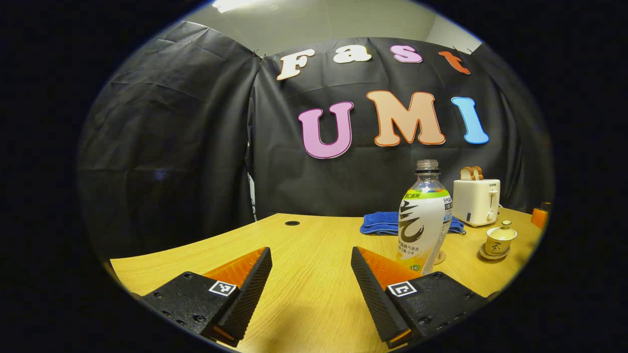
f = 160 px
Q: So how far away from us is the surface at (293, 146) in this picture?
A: 86.0 cm
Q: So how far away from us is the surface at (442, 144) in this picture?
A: 58.0 cm
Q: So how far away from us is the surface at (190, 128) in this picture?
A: 56.4 cm
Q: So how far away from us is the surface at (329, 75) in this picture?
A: 77.4 cm
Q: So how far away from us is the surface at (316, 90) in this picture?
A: 80.8 cm
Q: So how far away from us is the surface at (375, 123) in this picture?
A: 68.7 cm
